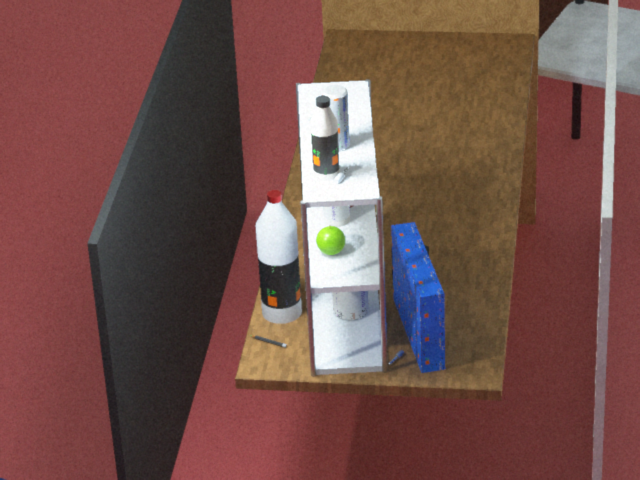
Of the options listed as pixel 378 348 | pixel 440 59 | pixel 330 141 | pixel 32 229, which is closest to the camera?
pixel 330 141

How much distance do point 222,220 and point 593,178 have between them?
3.840ft

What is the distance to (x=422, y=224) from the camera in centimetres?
492.0

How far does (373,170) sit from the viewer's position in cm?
430.4

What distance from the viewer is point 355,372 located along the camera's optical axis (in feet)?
14.64

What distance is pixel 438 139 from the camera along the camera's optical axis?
17.163 ft

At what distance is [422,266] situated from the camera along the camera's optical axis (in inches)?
174.45

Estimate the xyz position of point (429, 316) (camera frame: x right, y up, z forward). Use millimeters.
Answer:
(227, -159, 4373)

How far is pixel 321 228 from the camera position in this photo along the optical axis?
14.820 ft

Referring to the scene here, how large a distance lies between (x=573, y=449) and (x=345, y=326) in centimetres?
88.7

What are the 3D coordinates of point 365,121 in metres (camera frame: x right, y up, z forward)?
(0.097, 0.251, 4.467)

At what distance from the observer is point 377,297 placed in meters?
4.66

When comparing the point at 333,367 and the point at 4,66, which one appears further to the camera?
the point at 4,66

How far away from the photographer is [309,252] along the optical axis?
14.579 feet

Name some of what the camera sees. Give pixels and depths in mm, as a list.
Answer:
- bottle (324, 141): 4226 mm

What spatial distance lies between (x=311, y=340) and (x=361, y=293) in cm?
21.0

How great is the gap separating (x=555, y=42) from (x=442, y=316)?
5.772ft

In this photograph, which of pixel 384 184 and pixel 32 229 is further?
pixel 32 229
